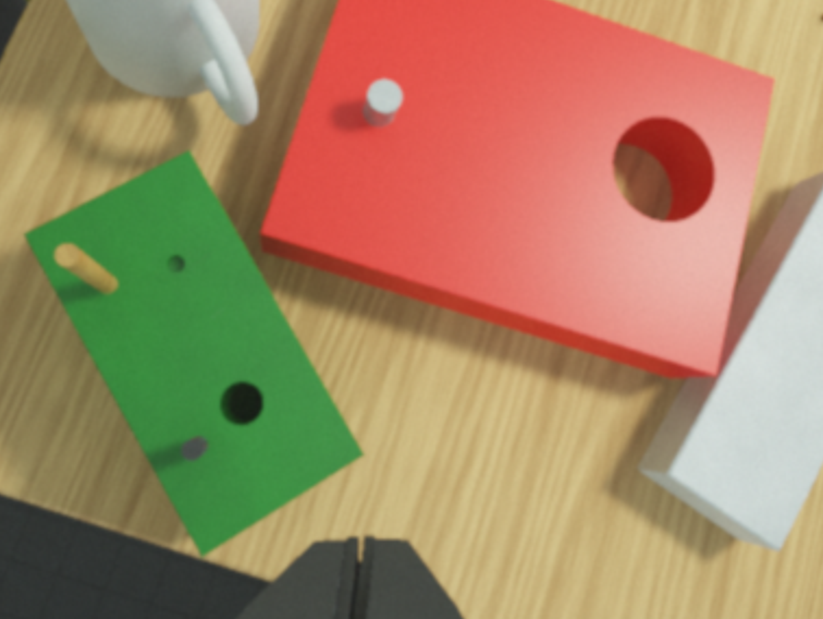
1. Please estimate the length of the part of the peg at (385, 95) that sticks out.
2.0 cm
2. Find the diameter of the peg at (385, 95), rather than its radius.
1.3 cm
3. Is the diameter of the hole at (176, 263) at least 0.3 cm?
yes
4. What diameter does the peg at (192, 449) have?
0.7 cm
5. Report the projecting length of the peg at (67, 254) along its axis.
6.4 cm
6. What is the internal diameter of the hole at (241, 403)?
1.5 cm
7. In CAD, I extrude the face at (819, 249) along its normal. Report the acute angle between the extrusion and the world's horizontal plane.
90 degrees
